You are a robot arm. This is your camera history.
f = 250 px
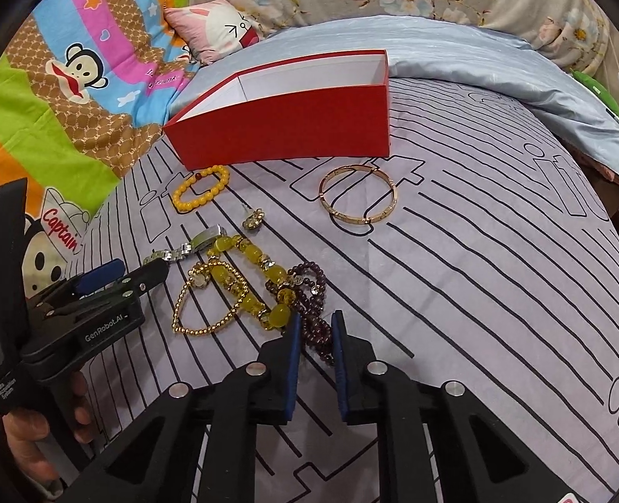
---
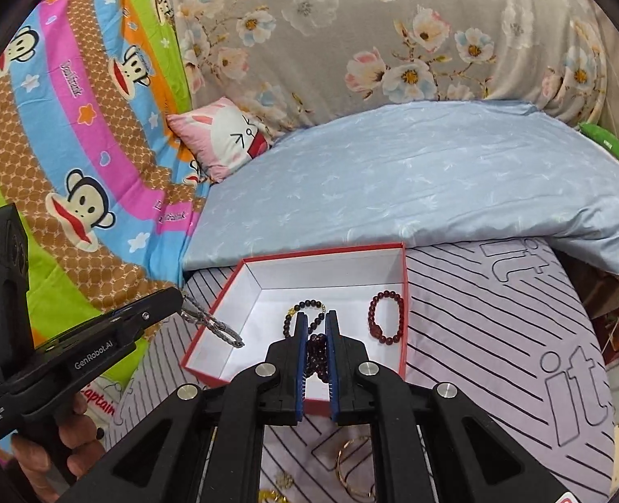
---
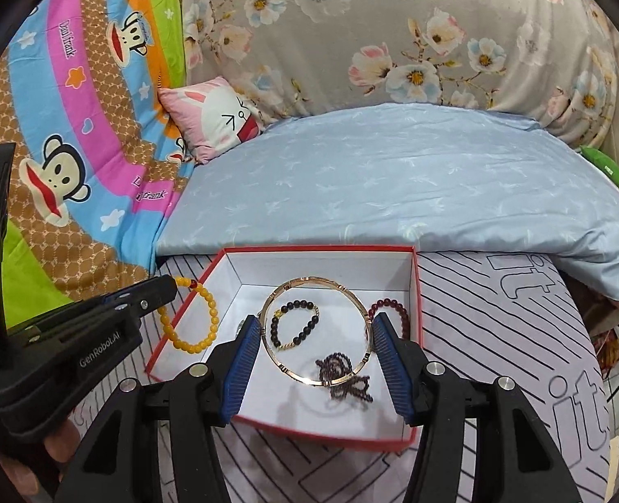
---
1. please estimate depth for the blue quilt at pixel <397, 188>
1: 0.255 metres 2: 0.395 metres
2
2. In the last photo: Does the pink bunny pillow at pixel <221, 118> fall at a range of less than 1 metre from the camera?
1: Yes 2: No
1
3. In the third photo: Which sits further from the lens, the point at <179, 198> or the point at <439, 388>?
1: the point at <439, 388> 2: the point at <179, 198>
2
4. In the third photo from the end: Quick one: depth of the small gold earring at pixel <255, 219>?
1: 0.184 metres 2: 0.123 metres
1
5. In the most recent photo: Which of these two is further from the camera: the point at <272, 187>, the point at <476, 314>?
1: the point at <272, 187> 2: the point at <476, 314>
1
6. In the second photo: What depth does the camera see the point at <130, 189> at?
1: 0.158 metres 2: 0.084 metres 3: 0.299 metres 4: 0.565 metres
4
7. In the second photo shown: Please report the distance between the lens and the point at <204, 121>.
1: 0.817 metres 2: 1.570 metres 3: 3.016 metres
1
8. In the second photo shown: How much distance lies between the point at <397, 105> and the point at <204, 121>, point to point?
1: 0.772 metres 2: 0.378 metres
1
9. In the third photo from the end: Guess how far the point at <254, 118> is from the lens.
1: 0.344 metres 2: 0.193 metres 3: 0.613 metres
2
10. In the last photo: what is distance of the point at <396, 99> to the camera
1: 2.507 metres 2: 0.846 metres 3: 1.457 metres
2
